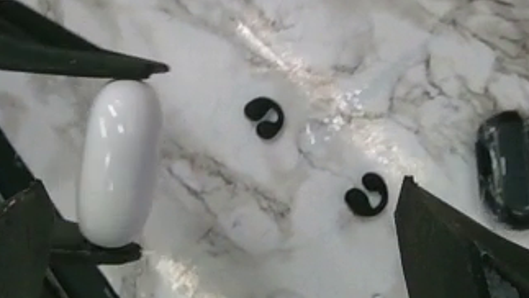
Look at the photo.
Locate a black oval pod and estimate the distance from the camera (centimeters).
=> (518, 166), 34.6 centimetres
